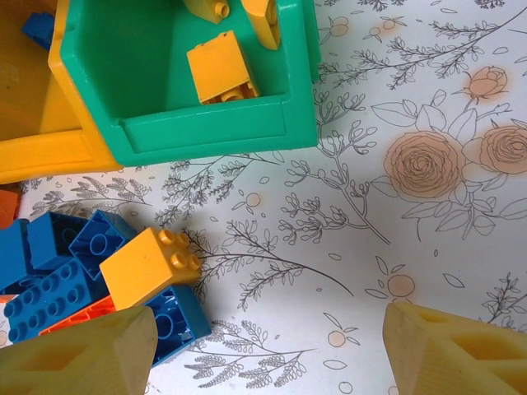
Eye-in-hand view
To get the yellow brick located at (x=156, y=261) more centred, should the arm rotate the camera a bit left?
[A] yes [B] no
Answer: A
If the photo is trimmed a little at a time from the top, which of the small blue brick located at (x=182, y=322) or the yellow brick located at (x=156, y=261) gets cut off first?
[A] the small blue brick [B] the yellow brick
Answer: B
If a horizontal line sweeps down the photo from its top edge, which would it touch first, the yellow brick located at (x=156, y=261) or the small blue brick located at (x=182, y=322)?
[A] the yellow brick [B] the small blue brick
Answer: A
